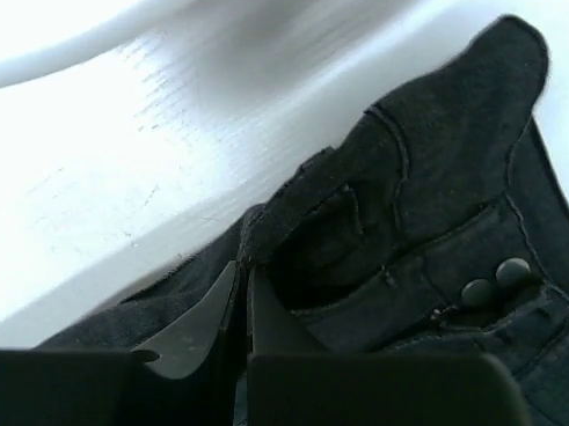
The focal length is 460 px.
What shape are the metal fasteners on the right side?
They are round, like small discs.
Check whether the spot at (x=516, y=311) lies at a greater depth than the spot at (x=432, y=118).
Yes
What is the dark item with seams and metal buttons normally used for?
Wearing as clothing
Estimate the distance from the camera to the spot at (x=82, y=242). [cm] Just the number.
22.6
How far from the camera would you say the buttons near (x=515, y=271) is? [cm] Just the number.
22.7
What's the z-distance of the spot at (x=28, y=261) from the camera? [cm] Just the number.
22.7
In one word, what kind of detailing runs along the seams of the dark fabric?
Stitching
